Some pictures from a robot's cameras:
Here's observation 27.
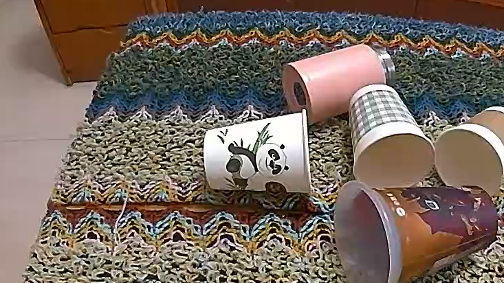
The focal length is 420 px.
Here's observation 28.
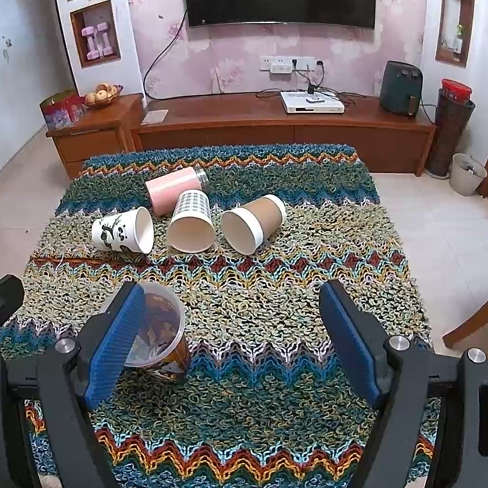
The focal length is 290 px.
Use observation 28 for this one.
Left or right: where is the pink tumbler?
Left
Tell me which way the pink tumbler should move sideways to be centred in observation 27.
Left
